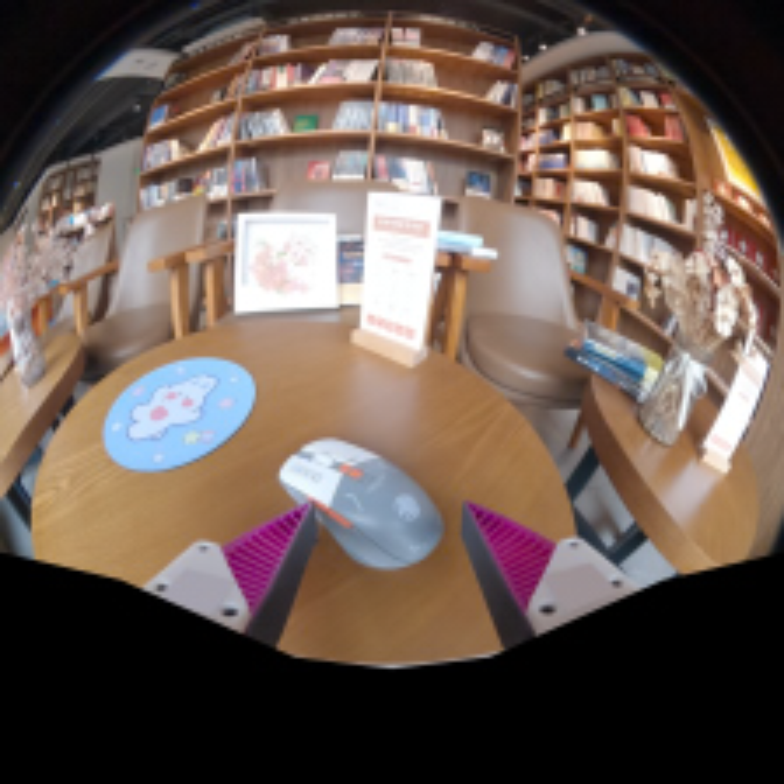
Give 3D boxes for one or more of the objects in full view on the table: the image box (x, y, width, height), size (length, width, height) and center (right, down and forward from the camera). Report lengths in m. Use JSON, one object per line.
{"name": "gray computer mouse", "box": [280, 438, 164, 132], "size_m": [0.116, 0.058, 0.038], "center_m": [-0.023, 0.076, 0.201]}

